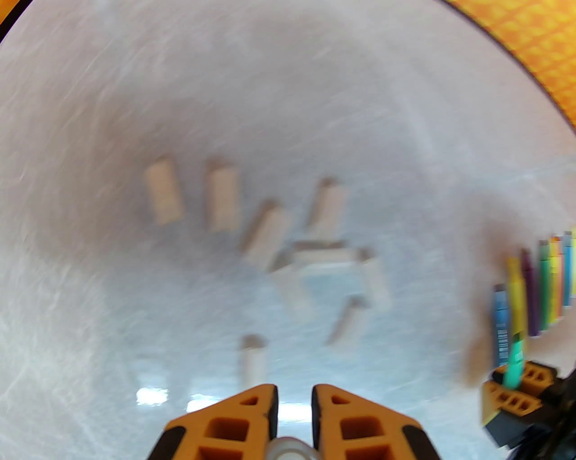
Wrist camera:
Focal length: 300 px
Find the distance between the held cap at column 290, row 449 and the camera. Use mm. Use a full sentence. Seen from the camera, the held cap at column 290, row 449 lies at a depth of 60 mm.
Check if pixel column 66, row 226 is closer to camera than pixel column 366, row 127. Yes or no? Yes.
Guess how far pixel column 472, row 108 is from the lens. Use mm. Use a full sentence. Pixel column 472, row 108 appears at a camera distance of 250 mm.
distance from camera to pixel column 114, row 397? Use mm. Use a full sentence. Pixel column 114, row 397 lies at roughly 155 mm from the camera.
